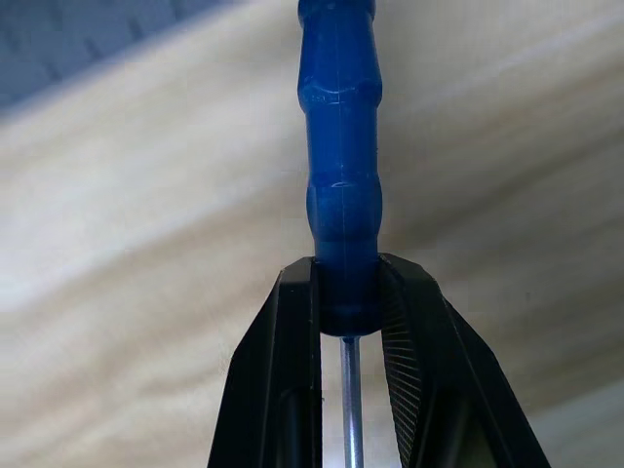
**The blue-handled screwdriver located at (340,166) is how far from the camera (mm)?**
About 89 millimeters.

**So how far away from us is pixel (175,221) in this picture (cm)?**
About 19.6 centimeters.

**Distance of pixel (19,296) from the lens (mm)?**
About 201 millimeters.

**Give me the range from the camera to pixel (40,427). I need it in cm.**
About 18.7 centimeters.

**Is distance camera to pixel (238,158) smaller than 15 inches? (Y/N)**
Y.

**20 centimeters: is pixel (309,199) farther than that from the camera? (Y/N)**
N.

